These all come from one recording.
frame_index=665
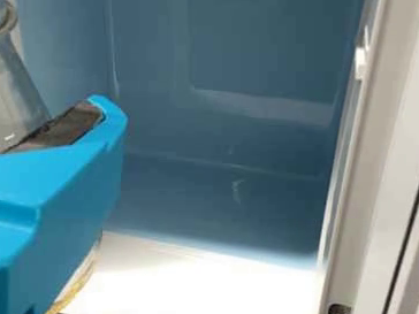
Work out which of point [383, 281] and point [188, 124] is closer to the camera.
point [383, 281]
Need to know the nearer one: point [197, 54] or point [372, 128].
point [372, 128]
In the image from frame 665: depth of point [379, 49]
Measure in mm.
187
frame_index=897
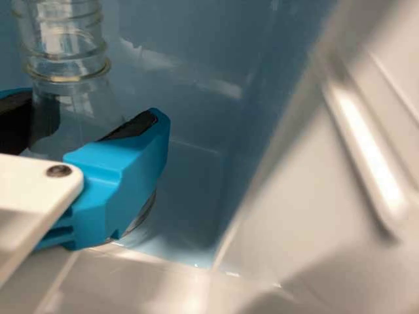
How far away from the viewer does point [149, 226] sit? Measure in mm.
214
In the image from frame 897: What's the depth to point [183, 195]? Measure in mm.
241
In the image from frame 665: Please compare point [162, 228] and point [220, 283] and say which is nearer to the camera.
point [220, 283]
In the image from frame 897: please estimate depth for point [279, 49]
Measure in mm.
191
